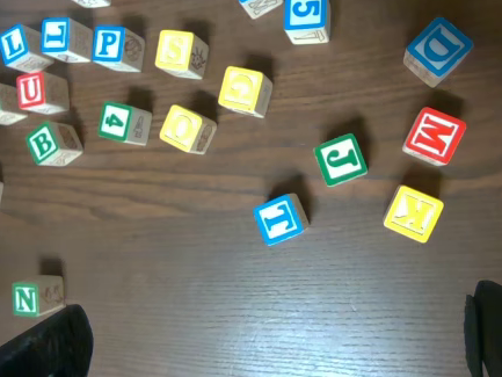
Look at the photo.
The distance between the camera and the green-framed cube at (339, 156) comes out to 26.4 cm.
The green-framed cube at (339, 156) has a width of 2.9 cm.
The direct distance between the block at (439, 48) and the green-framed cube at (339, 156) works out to 9.6 cm.
